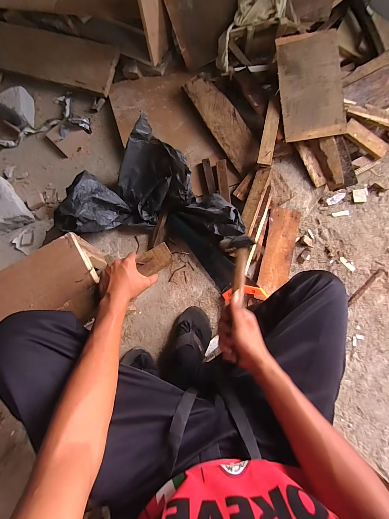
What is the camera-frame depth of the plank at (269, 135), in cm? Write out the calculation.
Edge pixels: (276, 95), (263, 166)
True span across the line of sight ~ 24.0 cm
Span in pixels = sqrt((276 - 263)**2 + (166 - 95)**2) = 72 px
Focal length ~ 240 px
Distance from the camera = focal length * true span / span in pixels = 240 * 24.0 / 72 = 80.0 cm
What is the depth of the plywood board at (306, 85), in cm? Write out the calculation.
Edge pixels: (304, 34), (317, 139)
True span across the line of sight ~ 34.4 cm
Span in pixels = sqrt((317 - 304)**2 + (139 - 34)**2) = 106 px
Distance from the camera = focal length * true span / span in pixels = 240 * 34.4 / 106 = 77.9 cm
